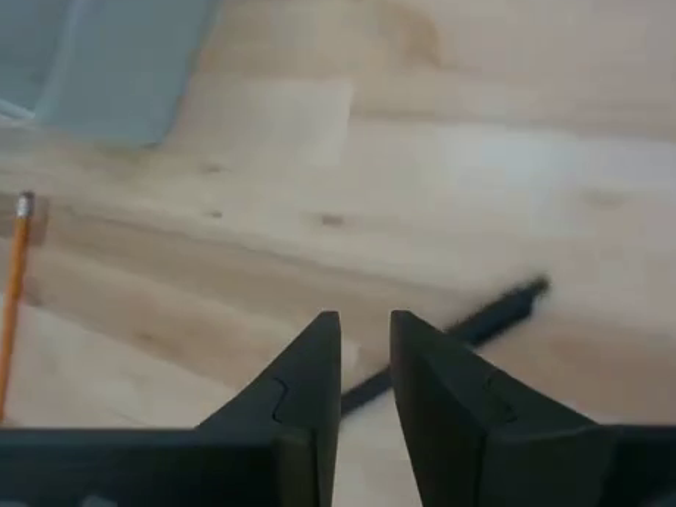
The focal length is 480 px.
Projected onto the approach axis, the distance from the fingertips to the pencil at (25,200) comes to 25.5 cm.
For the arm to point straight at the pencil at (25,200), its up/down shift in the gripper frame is 4.0 cm down.
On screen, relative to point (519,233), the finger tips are lower.
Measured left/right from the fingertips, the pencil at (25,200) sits 23.6 cm left.
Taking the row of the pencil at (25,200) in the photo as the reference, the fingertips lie below it.
